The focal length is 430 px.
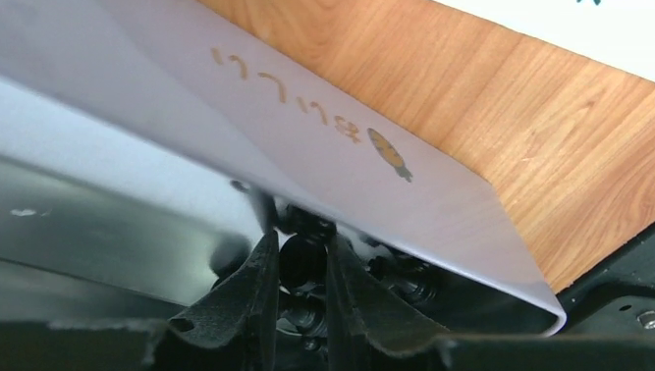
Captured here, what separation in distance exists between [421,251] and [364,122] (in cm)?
4.0

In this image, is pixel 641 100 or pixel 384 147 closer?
pixel 384 147

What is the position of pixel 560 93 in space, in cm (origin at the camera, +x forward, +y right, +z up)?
(12.9, 6.9, 2.7)

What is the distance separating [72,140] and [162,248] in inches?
2.05

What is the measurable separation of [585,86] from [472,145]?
0.116ft

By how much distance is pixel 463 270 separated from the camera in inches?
3.73

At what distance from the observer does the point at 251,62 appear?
0.301ft

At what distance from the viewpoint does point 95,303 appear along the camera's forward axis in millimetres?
157

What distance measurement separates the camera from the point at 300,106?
9.3 cm

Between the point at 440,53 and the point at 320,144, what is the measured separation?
47 millimetres

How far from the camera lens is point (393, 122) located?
127 mm

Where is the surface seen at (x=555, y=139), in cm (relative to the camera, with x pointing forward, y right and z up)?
(14.2, 7.5, 1.5)

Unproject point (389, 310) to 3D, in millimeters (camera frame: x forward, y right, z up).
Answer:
(83, 12, -24)

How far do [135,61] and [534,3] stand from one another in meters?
0.09

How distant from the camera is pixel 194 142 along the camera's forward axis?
0.06 meters

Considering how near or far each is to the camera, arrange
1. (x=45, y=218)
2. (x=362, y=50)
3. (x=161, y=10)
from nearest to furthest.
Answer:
(x=161, y=10) < (x=362, y=50) < (x=45, y=218)

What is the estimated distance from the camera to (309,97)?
0.10m

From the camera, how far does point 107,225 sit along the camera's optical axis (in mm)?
137

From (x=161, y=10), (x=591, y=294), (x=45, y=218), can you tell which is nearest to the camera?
(x=161, y=10)

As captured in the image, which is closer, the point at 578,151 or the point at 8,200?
the point at 8,200

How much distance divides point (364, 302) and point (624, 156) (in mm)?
122

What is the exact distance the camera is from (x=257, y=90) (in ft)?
0.28

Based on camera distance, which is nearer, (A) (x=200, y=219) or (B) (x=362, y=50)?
(B) (x=362, y=50)
